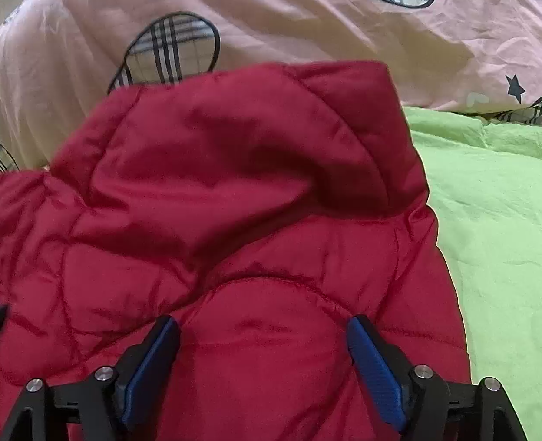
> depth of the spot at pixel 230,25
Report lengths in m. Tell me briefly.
Roughly 0.253m.
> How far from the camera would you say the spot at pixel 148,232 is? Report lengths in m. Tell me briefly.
Roughly 0.121m from the viewpoint.
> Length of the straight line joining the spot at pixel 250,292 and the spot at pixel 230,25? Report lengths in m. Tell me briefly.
Somewhere around 0.301m.
